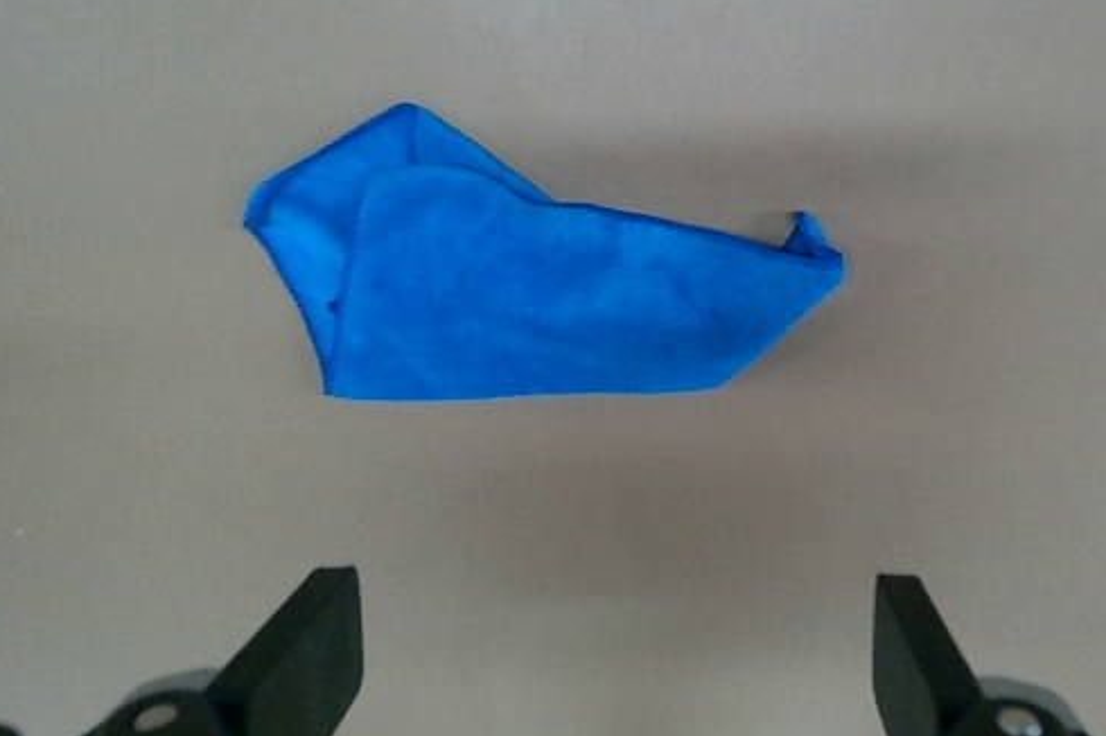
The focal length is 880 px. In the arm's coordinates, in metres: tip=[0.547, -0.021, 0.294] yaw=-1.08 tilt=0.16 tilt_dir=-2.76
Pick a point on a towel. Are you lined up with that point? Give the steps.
Towel: at (439, 276)
Where the gripper would land: (664, 233)
Offset right in the image ≈ -0.117 m
Offset up in the image ≈ -0.019 m
Image right, in the arm's axes = (cos(yaw), sin(yaw)) = (cos(-1.08), sin(-1.08)) = (0.471, -0.882)
Image up, in the arm's axes = (-sin(yaw), cos(yaw)) = (0.882, 0.471)
Move = offset right × image right + offset up × image up = -0.117 × (0.471, -0.882) + (-0.019) × (0.882, 0.471) = (-0.072, 0.094) m
Target = tip + move = (0.547, -0.021) + (-0.072, 0.094) = (0.475, 0.073) m
Length of the move = √((-0.072)² + 0.094²) = 0.118 m
Lined up (within 0.02 m)? 0.118 ≥ 0.02, so no
